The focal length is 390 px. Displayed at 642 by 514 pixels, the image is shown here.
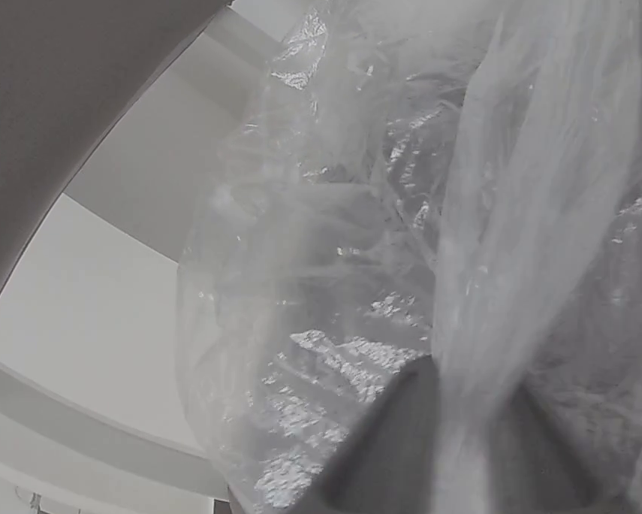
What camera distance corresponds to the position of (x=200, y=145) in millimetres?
488

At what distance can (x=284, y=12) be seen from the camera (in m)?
0.46

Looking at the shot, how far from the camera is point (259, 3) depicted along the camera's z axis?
457 mm

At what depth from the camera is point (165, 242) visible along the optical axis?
404 millimetres

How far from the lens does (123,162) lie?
41.2 centimetres

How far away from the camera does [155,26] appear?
27.4cm

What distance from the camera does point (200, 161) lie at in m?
0.48

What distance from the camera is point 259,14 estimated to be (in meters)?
0.47
